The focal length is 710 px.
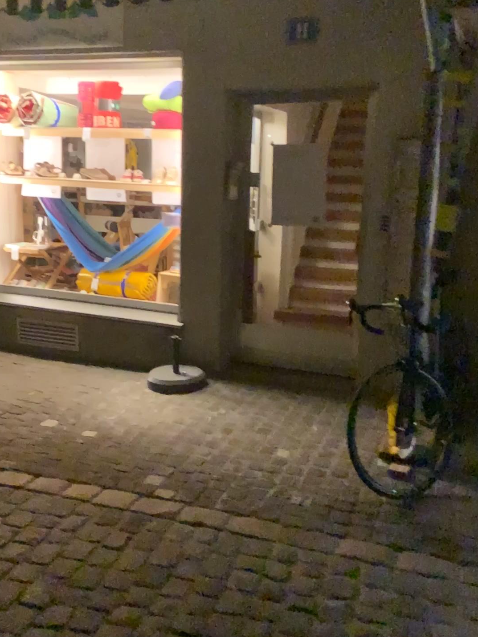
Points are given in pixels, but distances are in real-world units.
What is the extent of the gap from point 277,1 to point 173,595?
148 inches

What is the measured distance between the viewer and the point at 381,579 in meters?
2.92

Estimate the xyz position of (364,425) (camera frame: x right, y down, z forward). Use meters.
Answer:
(0.76, 0.65, 4.34)

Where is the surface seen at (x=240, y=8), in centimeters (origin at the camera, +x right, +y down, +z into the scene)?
(1, -212, 478)

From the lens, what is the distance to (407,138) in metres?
4.48

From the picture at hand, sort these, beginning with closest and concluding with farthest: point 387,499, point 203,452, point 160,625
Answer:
point 160,625
point 387,499
point 203,452

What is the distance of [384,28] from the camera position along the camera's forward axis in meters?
4.44

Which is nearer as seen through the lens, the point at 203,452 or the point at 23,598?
the point at 23,598

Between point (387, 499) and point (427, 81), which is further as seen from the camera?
point (427, 81)

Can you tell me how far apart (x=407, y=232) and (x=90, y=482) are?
2.48m

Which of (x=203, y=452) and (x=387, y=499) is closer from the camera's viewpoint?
(x=387, y=499)

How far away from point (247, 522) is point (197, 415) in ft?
4.33

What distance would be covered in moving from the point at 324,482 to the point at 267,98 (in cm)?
264

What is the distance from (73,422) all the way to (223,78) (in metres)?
2.55

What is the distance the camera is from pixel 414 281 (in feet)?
14.6

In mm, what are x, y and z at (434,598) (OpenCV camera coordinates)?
(759, 1090, 2800)

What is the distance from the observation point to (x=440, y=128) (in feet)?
13.8

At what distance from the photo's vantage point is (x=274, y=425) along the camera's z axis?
4.42 metres

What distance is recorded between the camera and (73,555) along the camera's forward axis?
9.93ft

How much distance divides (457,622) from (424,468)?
3.86 feet

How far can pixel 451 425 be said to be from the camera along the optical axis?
3921mm

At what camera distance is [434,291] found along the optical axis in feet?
13.9

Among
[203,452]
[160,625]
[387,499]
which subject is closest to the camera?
[160,625]
